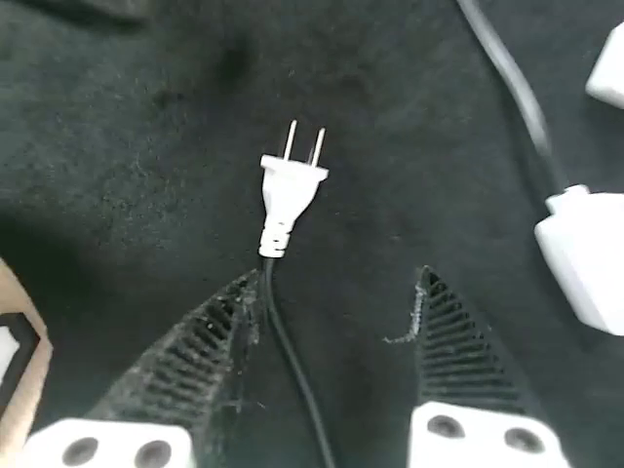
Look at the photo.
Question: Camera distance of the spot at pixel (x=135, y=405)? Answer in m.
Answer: 0.083

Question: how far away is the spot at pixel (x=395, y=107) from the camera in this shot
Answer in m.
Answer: 0.179

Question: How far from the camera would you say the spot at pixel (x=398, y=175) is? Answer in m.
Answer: 0.180

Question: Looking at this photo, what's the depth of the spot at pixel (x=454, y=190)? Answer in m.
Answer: 0.181

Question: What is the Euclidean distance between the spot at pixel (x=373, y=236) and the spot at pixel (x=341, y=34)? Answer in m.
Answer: 0.082

